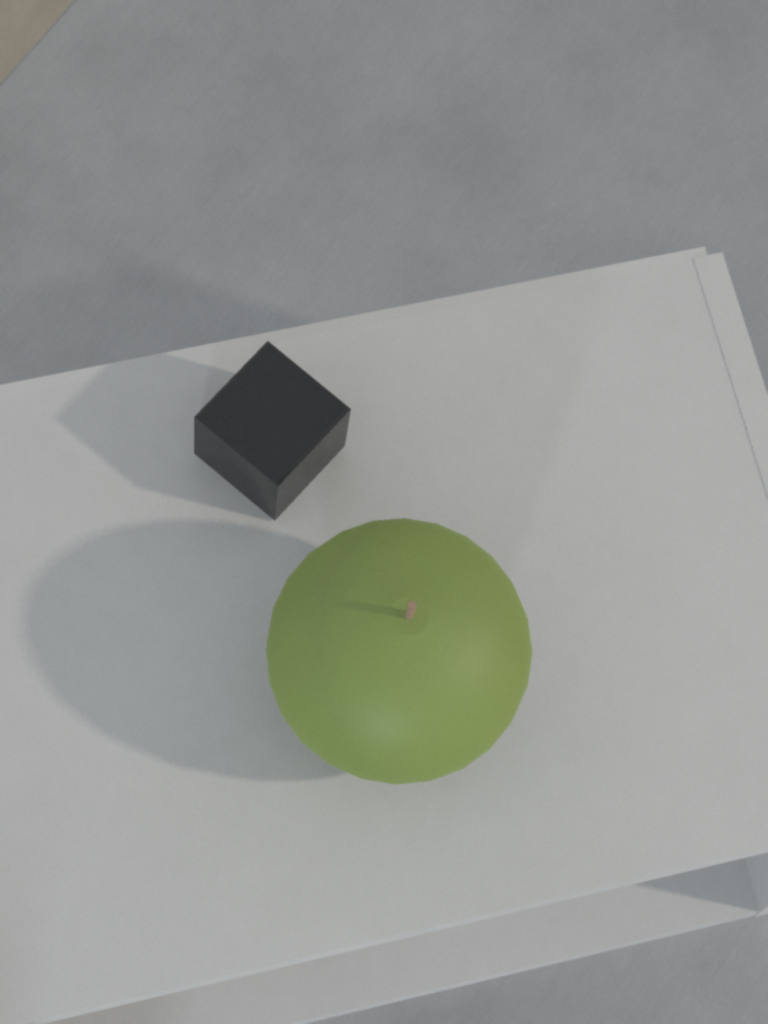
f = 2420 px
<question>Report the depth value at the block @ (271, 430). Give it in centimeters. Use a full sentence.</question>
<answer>The z-distance from the camera to the block @ (271, 430) is 74.8 centimetres.</answer>
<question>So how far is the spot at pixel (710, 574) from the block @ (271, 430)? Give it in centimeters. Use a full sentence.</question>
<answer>The distance from the spot at pixel (710, 574) to the block @ (271, 430) is 15.0 centimetres.</answer>
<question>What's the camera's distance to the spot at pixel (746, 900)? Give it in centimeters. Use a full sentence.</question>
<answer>The spot at pixel (746, 900) has a depth from the camera of 90.3 centimetres.</answer>
